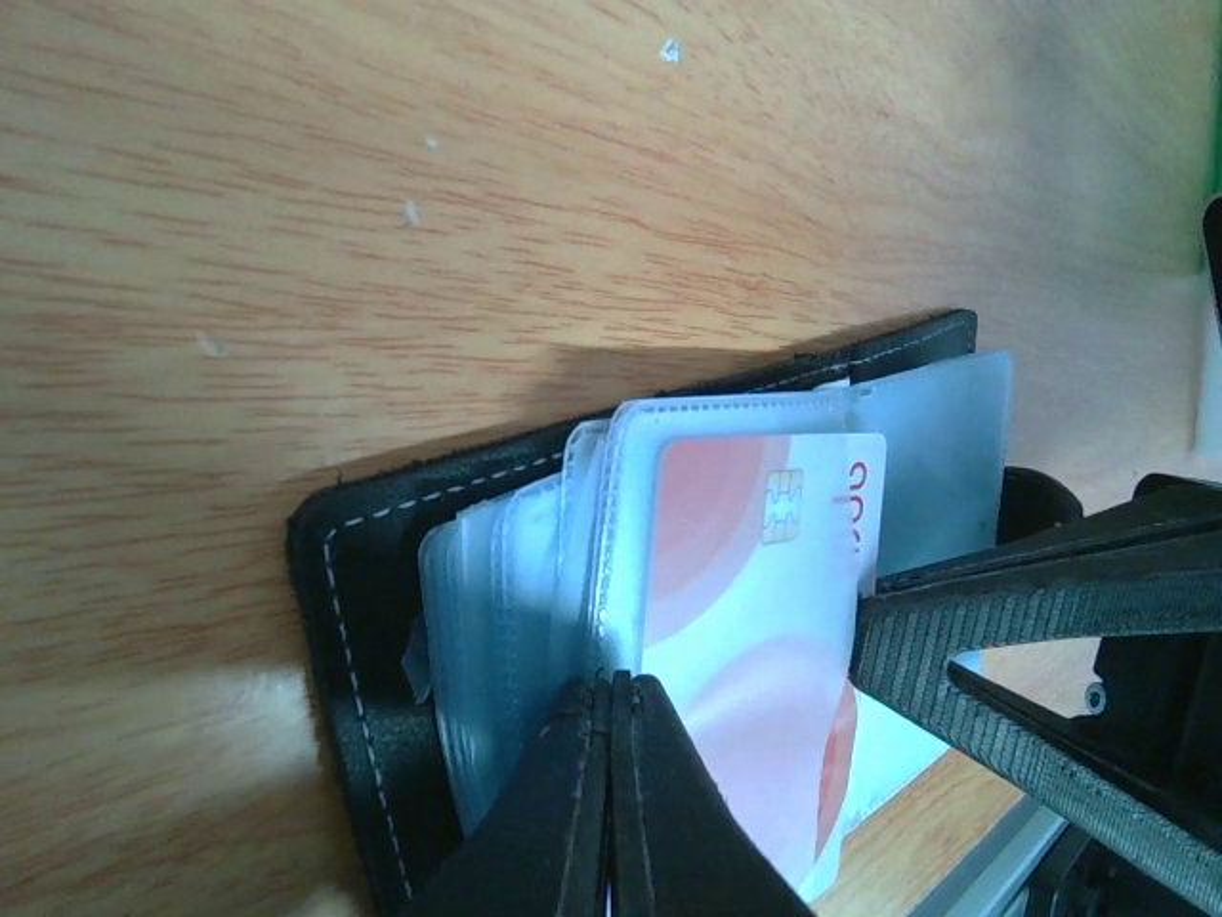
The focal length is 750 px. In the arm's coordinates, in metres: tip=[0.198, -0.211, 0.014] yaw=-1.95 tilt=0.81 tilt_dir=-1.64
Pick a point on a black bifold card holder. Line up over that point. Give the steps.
Black bifold card holder: at (363, 574)
Where the gripper would land: (556, 686)
Offset right in the image ≈ -0.028 m
Offset up in the image ≈ 0.025 m
Image right, in the arm's axes = (cos(yaw), sin(yaw)) = (cos(-1.95), sin(-1.95)) = (-0.370, -0.929)
Image up, in the arm's axes = (-sin(yaw), cos(yaw)) = (0.929, -0.370)
Move = offset right × image right + offset up × image up = -0.028 × (-0.370, -0.929) + 0.025 × (0.929, -0.370) = (0.034, 0.017) m
Goal = tip + move = (0.198, -0.211) + (0.034, 0.017) = (0.232, -0.194) m
Distance to move = √(0.034² + 0.017²) = 0.038 m
Lined up before the move (within 0.02 m)? 0.038 ≥ 0.02, so no
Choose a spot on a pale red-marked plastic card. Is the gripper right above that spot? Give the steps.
Pale red-marked plastic card: at (745, 574)
Where the gripper would land: (556, 686)
Offset right in the image ≈ 0.026 m
Offset up in the image ≈ 0.013 m
Image right, in the arm's axes = (cos(yaw), sin(yaw)) = (cos(-1.95), sin(-1.95)) = (-0.370, -0.929)
Image up, in the arm's axes = (-sin(yaw), cos(yaw)) = (0.929, -0.370)
Move = offset right × image right + offset up × image up = 0.026 × (-0.370, -0.929) + 0.013 × (0.929, -0.370) = (0.002, -0.029) m
Goal = tip + move = (0.198, -0.211) + (0.002, -0.029) = (0.200, -0.240) m
Distance to move = √(0.002² + (-0.029)²) = 0.029 m
Lined up (within 0.02 m)? 0.029 ≥ 0.02, so no
